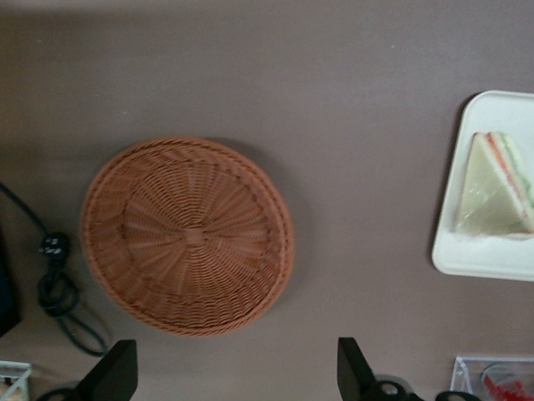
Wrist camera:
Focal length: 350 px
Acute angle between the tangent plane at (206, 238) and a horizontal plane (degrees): 1°
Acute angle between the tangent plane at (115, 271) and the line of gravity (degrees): 35°
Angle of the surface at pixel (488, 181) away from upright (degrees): 6°
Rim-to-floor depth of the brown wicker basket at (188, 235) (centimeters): 4.3 cm
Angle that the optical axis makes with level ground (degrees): 74°
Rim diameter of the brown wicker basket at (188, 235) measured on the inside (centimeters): 27.3 cm
